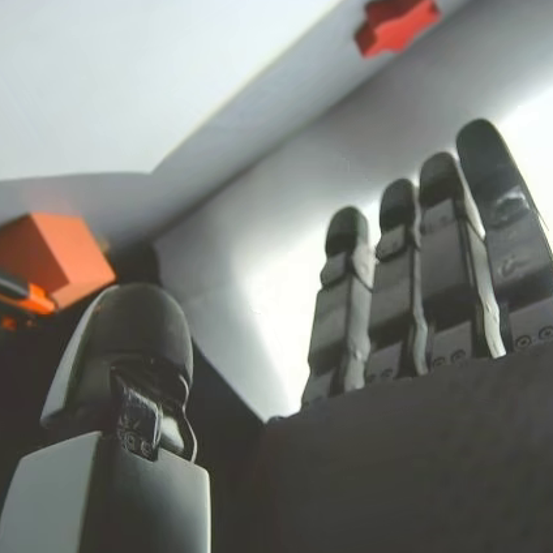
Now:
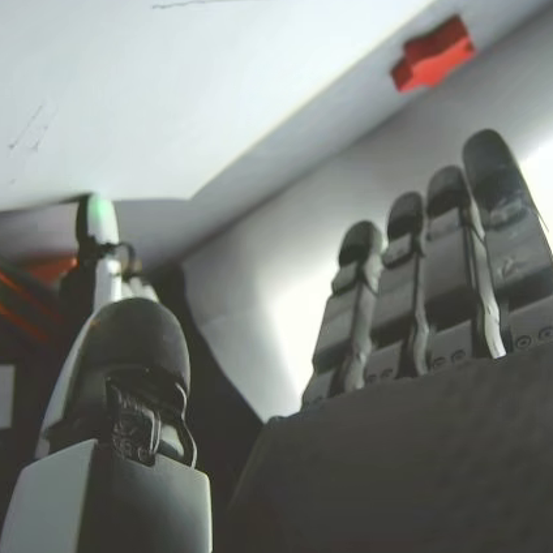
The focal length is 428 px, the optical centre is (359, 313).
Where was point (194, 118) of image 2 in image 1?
[143, 83]
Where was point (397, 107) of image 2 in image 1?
[365, 75]
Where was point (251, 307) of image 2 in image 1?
[227, 286]
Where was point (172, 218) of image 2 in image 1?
[137, 194]
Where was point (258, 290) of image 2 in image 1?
[234, 268]
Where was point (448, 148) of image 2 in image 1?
[424, 120]
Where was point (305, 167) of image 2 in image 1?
[275, 140]
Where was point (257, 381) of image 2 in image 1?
[237, 360]
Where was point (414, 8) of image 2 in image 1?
out of view
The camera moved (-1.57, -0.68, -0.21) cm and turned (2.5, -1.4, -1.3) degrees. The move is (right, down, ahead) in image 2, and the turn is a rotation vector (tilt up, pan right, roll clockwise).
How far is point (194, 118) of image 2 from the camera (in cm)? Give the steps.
Same point in image 1: (143, 83)
Lens distortion: small
Without the rotation = (143, 83) rotated by (-2.5, 1.4, 1.3) degrees = (165, 104)
Disparity in x = 165 - 194 = -29 px
Pixels from centre = 165 - 359 = -194 px
Depth = (focal length * move right - pixels from centre * move ahead) / disparity = (428 * (-1.57) - (-194) * (-0.21)) / (-29) = (-671.96 - 40.74) / (-29) = -712.7 / (-29) = 24.6 cm
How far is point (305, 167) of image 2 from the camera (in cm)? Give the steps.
Same point in image 1: (275, 140)
Lens distortion: small
Without the rotation = (275, 140) rotated by (-2.5, 1.4, 1.3) degrees = (291, 160)
Disparity in x = 291 - 305 = -14 px
Pixels from centre = 291 - 359 = -68 px
Depth = (focal length * move right - pixels from centre * move ahead) / disparity = (428 * (-1.57) - (-68) * (-0.21)) / (-14) = (-671.96 - 14.28) / (-14) = -686.24 / (-14) = 49.0 cm
